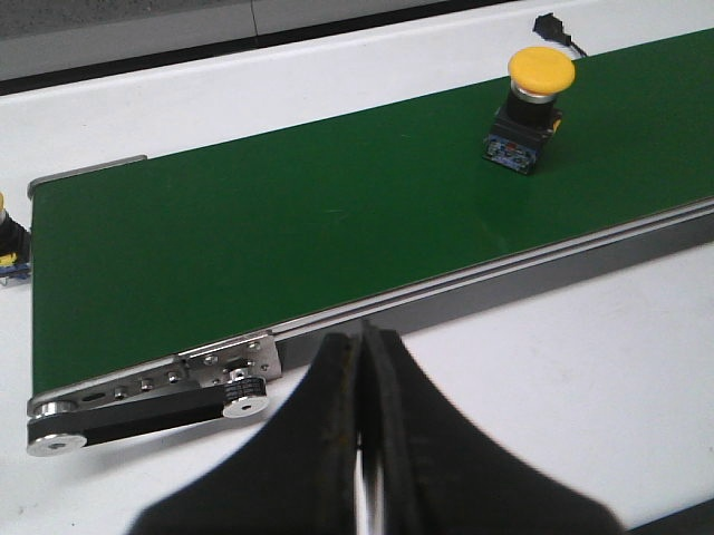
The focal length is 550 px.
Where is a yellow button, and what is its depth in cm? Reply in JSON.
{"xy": [539, 69], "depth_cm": 31.3}
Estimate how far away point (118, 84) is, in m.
0.520
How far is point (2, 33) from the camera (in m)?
0.470
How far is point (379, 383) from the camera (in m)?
0.094
